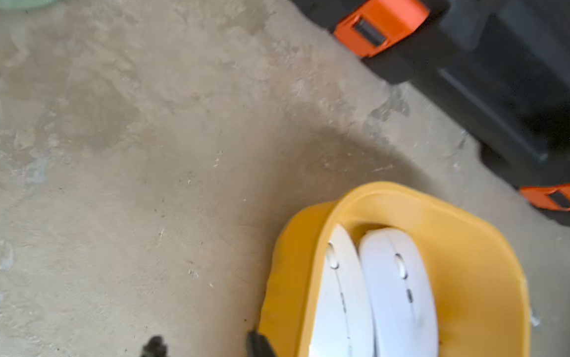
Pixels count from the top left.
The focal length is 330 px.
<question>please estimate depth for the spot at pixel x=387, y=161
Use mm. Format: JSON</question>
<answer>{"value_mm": 298}</answer>
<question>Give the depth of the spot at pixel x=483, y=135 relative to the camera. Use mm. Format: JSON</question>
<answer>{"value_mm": 308}</answer>
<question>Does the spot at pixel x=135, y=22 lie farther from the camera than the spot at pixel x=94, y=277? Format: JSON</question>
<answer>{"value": true}</answer>
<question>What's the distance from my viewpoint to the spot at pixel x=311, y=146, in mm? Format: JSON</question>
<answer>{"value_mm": 260}</answer>
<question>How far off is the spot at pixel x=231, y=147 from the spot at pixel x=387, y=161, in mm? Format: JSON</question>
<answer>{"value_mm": 138}</answer>
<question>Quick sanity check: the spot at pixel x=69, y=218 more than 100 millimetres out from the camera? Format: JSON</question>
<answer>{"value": true}</answer>
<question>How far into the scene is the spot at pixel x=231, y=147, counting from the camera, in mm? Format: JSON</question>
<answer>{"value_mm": 225}</answer>
